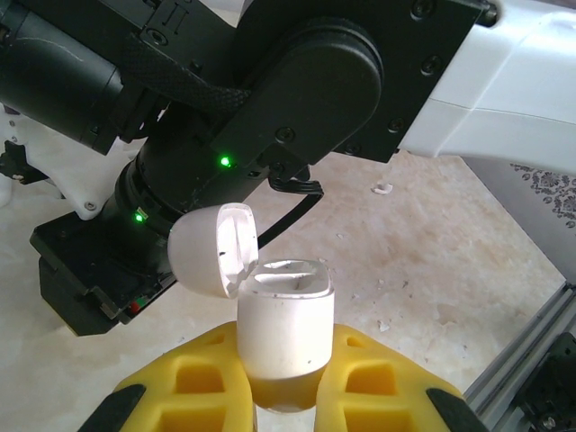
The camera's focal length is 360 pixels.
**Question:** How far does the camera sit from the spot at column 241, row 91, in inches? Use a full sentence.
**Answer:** The distance between the lens and the spot at column 241, row 91 is 4.3 inches.

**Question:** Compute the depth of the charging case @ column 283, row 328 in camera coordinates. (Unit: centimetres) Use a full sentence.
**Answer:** The distance from the camera to the charging case @ column 283, row 328 is 6.6 centimetres.

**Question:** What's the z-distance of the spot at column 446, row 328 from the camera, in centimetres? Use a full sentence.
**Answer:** From the lens, the spot at column 446, row 328 is about 42.8 centimetres away.

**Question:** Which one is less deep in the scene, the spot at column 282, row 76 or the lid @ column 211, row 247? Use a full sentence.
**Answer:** Checking the spot at column 282, row 76 against the lid @ column 211, row 247, the one with less depth is the lid @ column 211, row 247.

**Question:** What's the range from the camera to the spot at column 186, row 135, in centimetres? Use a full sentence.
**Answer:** From the viewpoint of this photo, the spot at column 186, row 135 is 14.6 centimetres away.

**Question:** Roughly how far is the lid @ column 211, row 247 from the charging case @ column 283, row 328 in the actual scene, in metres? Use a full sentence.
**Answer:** The 3D distance between the lid @ column 211, row 247 and the charging case @ column 283, row 328 comes to 0.020 metres.

